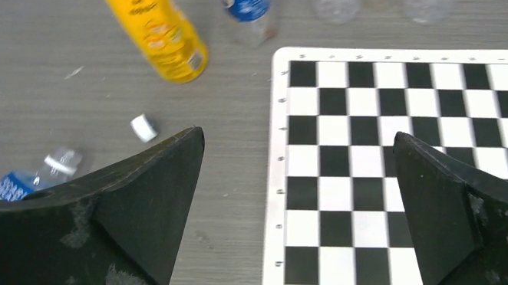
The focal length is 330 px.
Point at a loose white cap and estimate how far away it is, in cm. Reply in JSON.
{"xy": [144, 127], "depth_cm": 39.5}
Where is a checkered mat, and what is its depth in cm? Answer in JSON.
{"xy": [365, 158], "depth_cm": 38.9}
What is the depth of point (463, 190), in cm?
8.5
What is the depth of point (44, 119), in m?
0.41
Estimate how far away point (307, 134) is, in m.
0.40
